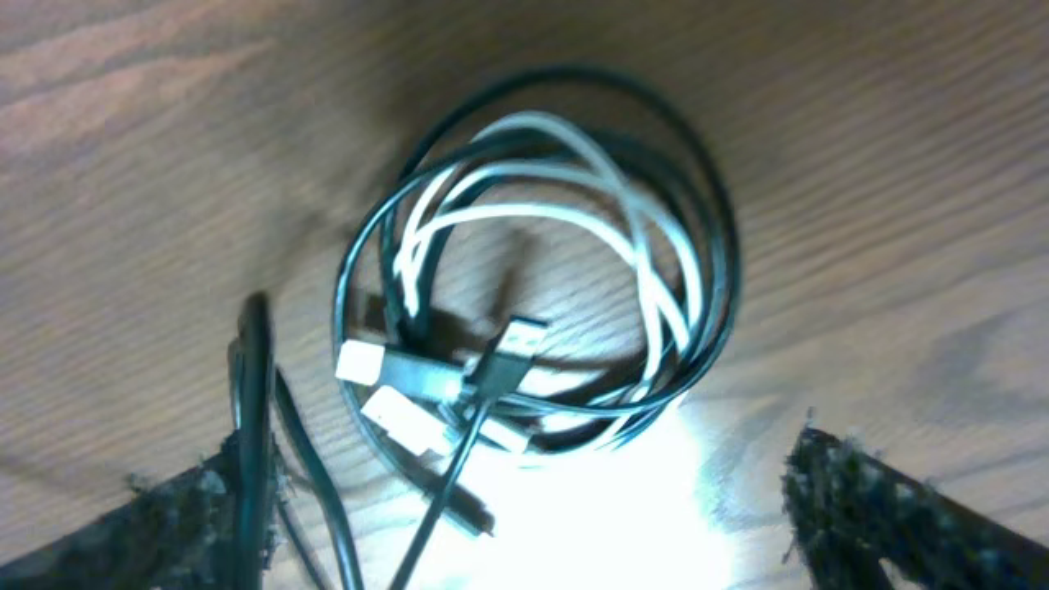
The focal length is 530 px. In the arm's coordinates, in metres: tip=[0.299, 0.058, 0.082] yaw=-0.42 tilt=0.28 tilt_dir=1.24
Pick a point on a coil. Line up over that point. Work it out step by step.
Coil: at (541, 281)
Going straight down, the gripper lands at: (527, 355)
Gap right in the image ≈ 0.004 m
Gap up in the image ≈ 0.025 m
Image right, in the arm's axes = (cos(yaw), sin(yaw)) = (cos(-0.42), sin(-0.42)) = (0.913, -0.408)
Image up, in the arm's axes = (-sin(yaw), cos(yaw)) = (0.408, 0.913)
Move = gap right × image right + gap up × image up = 0.004 × (0.913, -0.408) + 0.025 × (0.408, 0.913) = (0.014, 0.021) m
New position = tip + move = (0.299, 0.058) + (0.014, 0.021) = (0.313, 0.079) m
Length of the move = √(0.014² + 0.021²) = 0.025 m
Lined up before moving (within 0.02 m)? 0.025 ≥ 0.02, so no
